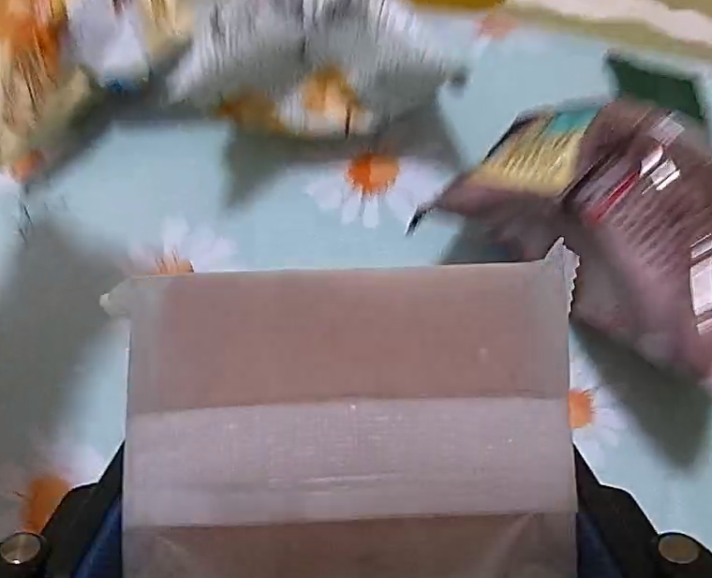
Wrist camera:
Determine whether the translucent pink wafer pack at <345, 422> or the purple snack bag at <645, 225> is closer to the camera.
the translucent pink wafer pack
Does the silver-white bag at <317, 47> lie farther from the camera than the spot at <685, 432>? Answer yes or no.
yes
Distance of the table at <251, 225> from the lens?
9.3 in
